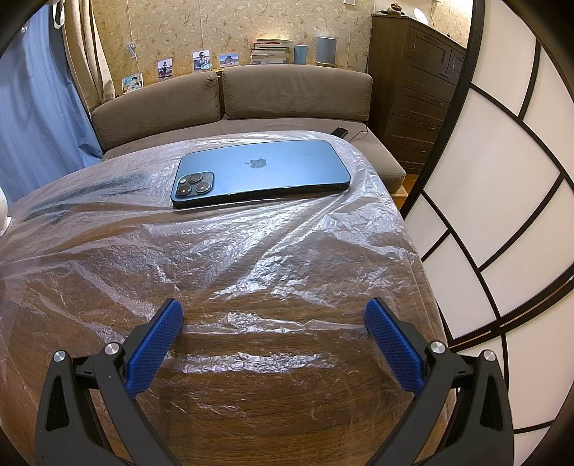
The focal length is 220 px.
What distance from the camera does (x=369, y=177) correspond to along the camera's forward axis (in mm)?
179

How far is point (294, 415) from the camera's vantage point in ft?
0.269

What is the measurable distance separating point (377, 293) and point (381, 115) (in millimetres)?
1609

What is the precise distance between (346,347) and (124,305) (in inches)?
5.32

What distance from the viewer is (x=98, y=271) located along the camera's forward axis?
12.4 cm

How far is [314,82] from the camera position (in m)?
1.106

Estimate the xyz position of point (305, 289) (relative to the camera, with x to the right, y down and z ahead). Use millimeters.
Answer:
(16, 27, 121)

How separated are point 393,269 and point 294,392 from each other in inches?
3.72

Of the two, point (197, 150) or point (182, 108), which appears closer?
point (197, 150)

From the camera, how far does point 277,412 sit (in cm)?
8.3

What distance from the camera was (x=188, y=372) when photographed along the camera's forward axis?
0.093 m

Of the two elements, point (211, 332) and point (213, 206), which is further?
point (213, 206)

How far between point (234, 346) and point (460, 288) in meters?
1.021

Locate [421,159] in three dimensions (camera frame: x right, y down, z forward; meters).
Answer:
(1.199, -0.685, 1.449)

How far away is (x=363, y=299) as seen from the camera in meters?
0.116

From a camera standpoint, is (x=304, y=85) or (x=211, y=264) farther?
(x=304, y=85)

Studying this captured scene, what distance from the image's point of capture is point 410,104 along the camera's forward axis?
3.564 feet

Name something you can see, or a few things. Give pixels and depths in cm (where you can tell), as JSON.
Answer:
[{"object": "blue phone", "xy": [262, 176], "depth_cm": 16.9}, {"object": "crinkled clear plastic sheet", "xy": [251, 251]}, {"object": "brown sofa", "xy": [230, 97], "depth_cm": 114.8}, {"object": "round wooden table", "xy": [273, 423], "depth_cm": 8.0}]
